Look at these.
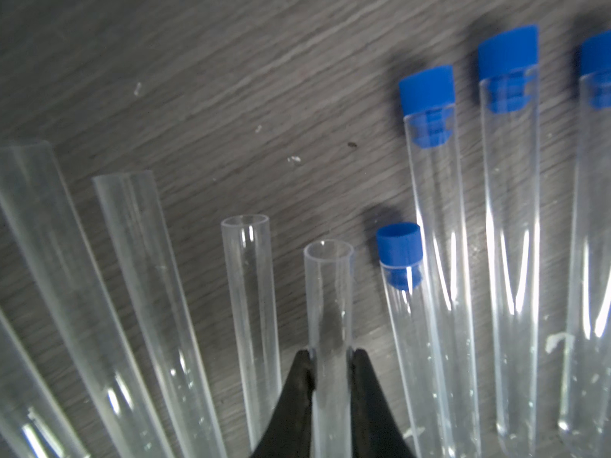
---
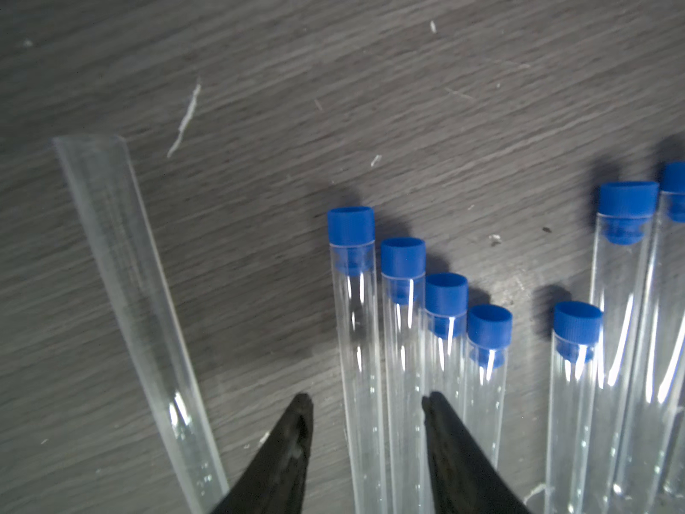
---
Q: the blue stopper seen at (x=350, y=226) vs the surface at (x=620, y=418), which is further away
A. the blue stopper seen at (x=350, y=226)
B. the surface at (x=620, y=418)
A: B
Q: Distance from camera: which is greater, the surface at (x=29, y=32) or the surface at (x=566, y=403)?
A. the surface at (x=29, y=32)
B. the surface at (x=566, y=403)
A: B
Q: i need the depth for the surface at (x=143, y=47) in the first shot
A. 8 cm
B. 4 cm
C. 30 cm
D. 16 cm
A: A
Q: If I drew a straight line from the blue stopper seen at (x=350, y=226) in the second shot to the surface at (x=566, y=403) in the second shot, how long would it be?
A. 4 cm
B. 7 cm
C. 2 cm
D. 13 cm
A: D
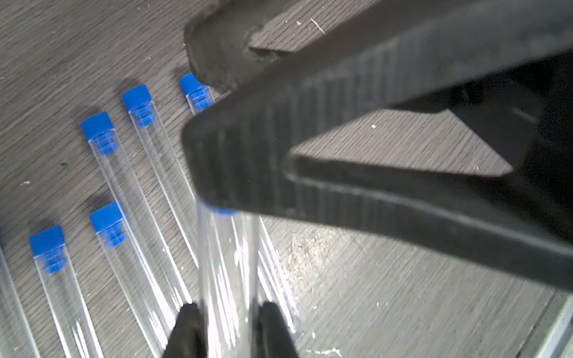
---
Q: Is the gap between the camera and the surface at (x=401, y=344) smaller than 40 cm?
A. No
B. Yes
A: B
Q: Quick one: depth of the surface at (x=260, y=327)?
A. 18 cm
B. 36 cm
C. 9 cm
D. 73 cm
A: C
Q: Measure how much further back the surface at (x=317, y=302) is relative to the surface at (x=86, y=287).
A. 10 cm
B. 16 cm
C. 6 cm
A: C
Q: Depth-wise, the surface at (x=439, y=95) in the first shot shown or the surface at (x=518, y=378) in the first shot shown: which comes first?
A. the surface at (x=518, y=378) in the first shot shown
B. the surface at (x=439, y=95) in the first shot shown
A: B
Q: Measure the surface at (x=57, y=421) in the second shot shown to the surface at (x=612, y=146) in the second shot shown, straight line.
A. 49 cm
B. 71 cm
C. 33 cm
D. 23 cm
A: D
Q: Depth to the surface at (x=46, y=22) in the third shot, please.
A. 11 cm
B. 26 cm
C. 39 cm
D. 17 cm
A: D
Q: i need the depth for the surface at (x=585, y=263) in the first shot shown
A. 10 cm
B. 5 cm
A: A
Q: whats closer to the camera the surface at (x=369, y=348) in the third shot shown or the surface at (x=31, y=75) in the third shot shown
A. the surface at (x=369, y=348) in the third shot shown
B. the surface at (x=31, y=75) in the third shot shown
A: B
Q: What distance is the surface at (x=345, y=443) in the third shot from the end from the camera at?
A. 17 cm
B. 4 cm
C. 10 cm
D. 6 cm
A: C
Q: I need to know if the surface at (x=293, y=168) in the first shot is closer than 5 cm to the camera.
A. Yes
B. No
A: B
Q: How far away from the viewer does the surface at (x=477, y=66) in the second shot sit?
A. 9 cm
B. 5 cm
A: A
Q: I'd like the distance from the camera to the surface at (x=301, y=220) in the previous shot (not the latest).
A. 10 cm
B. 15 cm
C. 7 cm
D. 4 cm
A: A
